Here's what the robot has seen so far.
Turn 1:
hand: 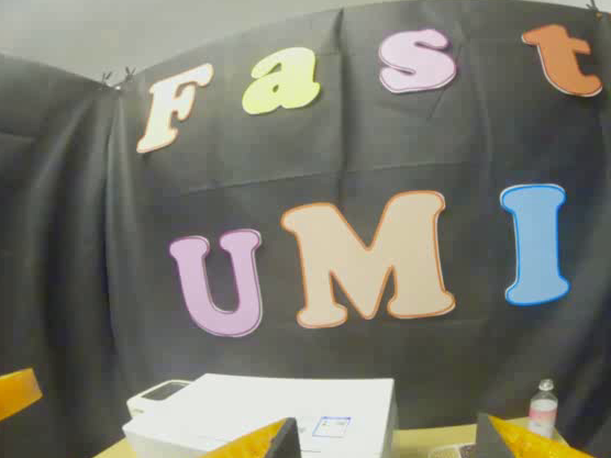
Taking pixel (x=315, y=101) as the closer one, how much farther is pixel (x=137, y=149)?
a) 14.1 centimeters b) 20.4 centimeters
a
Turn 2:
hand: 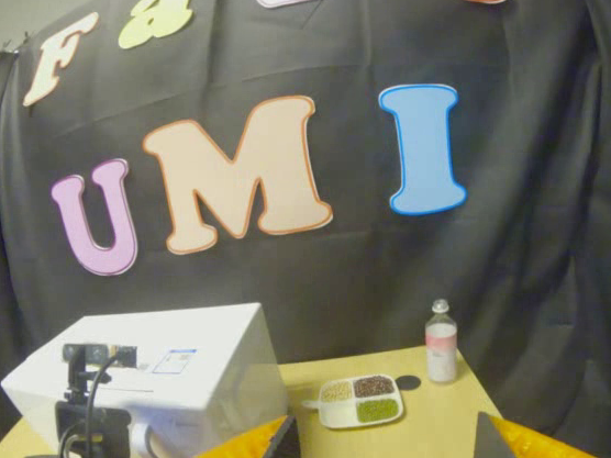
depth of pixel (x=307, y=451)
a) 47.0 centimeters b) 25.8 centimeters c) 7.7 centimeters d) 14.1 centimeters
a
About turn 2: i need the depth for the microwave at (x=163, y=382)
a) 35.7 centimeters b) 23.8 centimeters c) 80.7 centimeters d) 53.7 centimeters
a
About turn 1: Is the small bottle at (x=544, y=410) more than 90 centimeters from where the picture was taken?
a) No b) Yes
a
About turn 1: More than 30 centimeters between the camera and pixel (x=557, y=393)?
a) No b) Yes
b
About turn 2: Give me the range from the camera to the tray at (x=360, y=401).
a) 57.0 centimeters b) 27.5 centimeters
a
